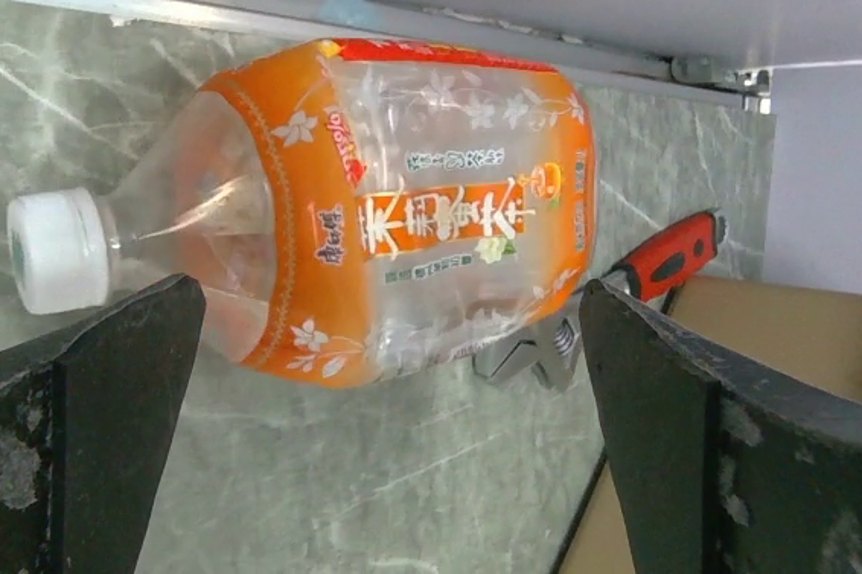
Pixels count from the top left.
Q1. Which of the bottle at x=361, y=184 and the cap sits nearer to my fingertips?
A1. the bottle

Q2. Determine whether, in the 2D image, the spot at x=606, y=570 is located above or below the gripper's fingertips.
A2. below

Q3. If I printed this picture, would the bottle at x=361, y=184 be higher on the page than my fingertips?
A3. yes

